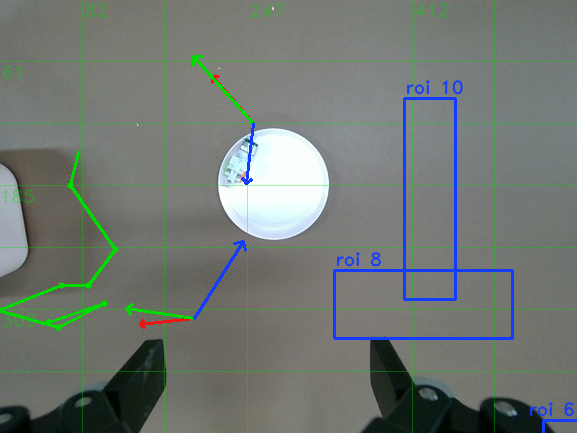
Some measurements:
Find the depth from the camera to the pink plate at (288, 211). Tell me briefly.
599 millimetres.
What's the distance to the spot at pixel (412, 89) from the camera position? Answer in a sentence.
The camera is 570 millimetres from the spot at pixel (412, 89).
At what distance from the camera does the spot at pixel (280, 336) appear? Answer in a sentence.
The camera is 633 millimetres from the spot at pixel (280, 336).
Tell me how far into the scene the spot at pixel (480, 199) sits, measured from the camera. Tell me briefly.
Roughly 592 millimetres.
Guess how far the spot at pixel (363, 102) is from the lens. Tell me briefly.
574 millimetres from the camera.
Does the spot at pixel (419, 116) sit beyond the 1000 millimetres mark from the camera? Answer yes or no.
No.
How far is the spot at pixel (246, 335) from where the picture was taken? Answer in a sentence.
Its depth is about 634 millimetres.
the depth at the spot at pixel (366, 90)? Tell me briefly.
Roughly 572 millimetres from the viewpoint.
